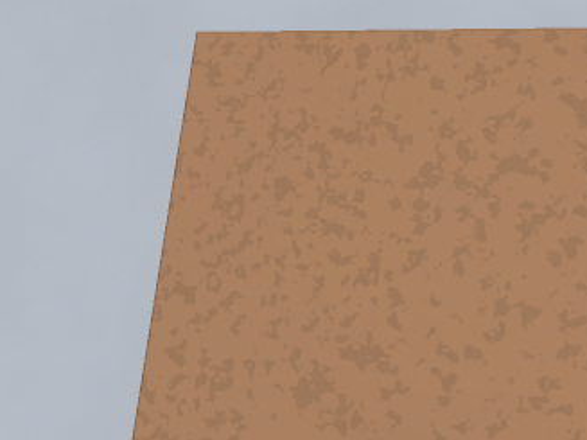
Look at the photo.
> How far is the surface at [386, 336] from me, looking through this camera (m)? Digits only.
0.144
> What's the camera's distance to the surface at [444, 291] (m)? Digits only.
0.143
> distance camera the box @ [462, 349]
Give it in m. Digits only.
0.140
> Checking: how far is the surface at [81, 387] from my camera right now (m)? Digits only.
0.190
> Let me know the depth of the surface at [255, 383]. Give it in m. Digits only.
0.149
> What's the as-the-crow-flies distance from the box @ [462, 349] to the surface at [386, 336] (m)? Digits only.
0.012
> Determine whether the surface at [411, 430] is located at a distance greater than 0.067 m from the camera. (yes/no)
Yes
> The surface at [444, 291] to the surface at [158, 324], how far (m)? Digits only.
0.051
